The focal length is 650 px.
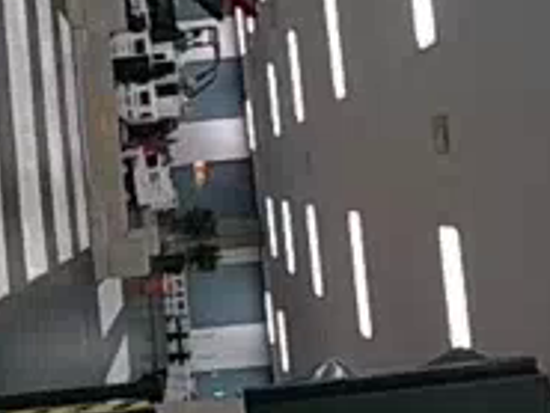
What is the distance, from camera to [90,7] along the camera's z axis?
21.272ft

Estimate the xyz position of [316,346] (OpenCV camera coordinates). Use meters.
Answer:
(0.528, 1.954, 9.501)

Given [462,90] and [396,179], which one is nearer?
[462,90]

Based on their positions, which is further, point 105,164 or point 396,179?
point 105,164

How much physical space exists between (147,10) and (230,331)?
6457 millimetres

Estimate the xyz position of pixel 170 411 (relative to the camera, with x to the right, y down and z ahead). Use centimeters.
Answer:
(-48.6, 93.6, 298.5)

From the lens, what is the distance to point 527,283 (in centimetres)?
347.4

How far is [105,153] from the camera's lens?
23.460ft

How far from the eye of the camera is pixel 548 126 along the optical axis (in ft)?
10.20

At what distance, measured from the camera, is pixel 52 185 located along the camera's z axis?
484.8 centimetres

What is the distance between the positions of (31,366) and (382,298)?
3.32m

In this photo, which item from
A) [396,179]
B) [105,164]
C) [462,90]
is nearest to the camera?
[462,90]

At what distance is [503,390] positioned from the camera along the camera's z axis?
65.38 inches

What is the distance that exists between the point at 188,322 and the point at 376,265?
7223 millimetres

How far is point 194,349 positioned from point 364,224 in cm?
719.4

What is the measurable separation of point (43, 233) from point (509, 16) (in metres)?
3.21

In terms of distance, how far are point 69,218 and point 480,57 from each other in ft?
11.33

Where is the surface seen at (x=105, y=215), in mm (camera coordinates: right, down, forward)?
(-1852, 100, 6867)

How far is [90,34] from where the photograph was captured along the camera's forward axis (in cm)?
686.7

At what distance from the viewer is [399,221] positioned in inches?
211.03

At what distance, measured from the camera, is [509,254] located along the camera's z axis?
3620 mm

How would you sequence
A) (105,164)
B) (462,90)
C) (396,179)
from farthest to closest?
(105,164)
(396,179)
(462,90)
